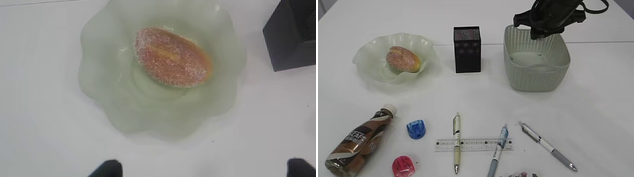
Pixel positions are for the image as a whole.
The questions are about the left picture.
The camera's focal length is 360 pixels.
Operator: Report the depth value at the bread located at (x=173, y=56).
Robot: 0.465 m
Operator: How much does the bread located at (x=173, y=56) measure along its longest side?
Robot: 0.109 m
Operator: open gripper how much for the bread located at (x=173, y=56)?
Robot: 0.066 m
